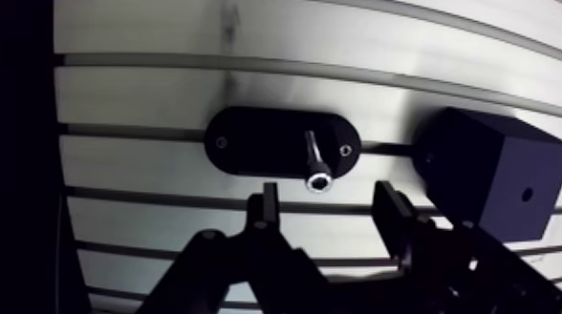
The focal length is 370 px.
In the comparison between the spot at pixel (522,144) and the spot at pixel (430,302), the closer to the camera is the spot at pixel (430,302).
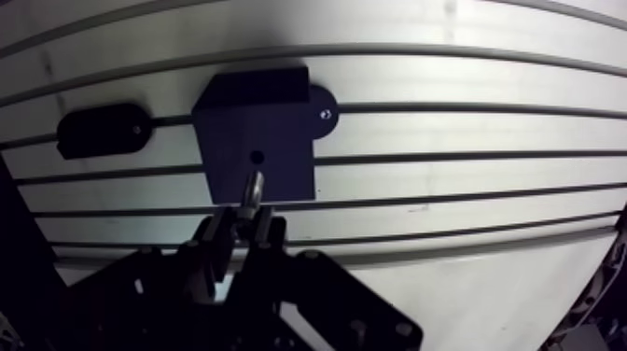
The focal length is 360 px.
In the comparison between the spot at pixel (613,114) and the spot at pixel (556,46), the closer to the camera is the spot at pixel (556,46).
